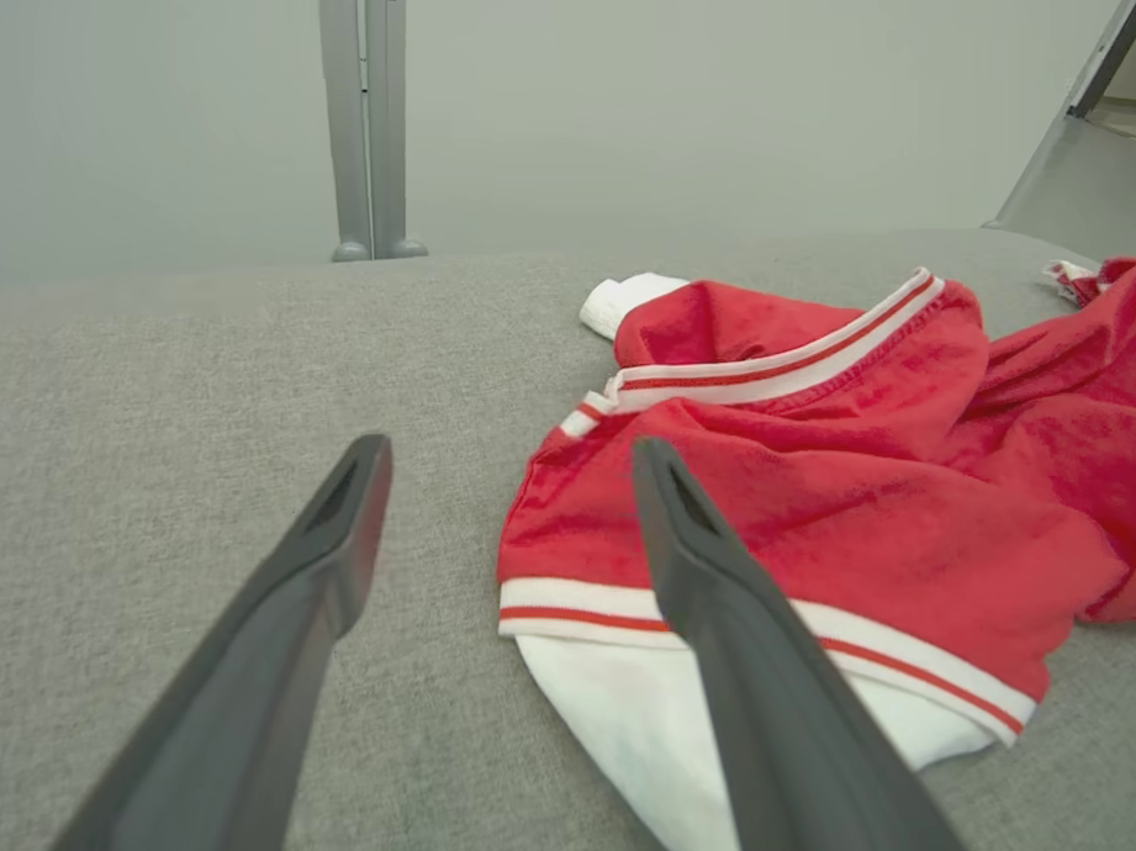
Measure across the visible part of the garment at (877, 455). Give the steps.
Real size ~ 15.7 cm
Edge pixels: (797, 301), (1021, 729)
Size in the image = sqrt((1021 - 797)**2 + (729 - 301)**2) = 483 px
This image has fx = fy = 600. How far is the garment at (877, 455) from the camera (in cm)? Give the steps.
Distance from the camera = focal length * real size / size in the image = 600 * 15.7 / 483 = 19.5 cm
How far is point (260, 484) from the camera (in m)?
0.211
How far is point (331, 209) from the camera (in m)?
0.628
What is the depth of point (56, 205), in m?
0.548
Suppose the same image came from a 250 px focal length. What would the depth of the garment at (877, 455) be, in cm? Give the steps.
Distance from the camera = focal length * real size / size in the image = 250 * 15.7 / 483 = 8.1 cm
